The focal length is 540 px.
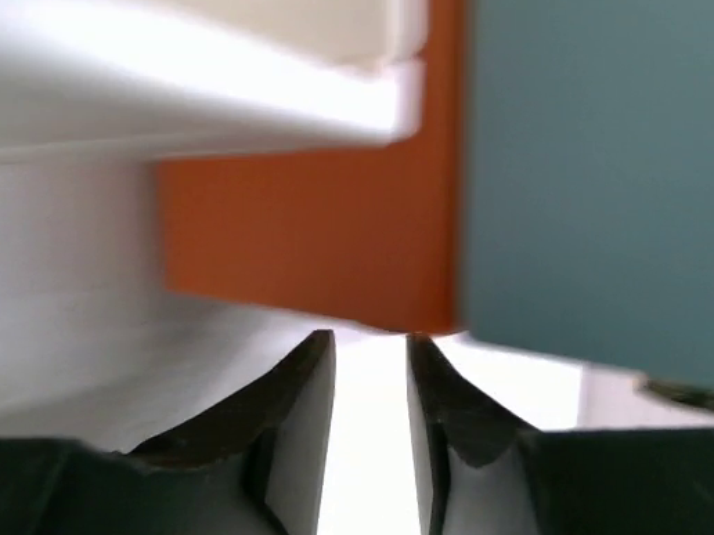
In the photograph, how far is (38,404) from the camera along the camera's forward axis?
0.109 meters

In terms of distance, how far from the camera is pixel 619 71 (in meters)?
0.063

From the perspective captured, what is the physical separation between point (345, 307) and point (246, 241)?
1.01 inches

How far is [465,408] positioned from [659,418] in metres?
0.498

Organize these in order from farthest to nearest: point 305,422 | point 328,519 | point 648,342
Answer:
point 328,519, point 305,422, point 648,342

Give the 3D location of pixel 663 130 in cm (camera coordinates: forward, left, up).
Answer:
(6.2, -3.6, 1.6)

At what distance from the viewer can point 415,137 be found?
8.0cm

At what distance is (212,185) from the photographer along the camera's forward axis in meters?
0.110

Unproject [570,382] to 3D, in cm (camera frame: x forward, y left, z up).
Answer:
(48.0, -19.5, -10.5)

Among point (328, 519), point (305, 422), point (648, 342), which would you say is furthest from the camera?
point (328, 519)

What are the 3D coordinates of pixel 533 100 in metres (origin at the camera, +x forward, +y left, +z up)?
(0.069, -0.023, 0.022)

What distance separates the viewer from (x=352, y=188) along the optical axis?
0.291 ft

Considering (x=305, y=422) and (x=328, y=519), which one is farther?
(x=328, y=519)

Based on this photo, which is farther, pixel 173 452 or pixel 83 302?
pixel 83 302

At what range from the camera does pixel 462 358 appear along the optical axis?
0.275 metres

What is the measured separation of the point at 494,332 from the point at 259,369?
3.74 inches

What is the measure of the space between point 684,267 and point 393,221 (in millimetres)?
41

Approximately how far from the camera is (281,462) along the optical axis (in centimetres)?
8.3

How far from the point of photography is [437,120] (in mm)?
78

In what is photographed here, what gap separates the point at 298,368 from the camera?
0.112m

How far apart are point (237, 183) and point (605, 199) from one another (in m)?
0.067

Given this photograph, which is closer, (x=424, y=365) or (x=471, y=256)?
(x=471, y=256)
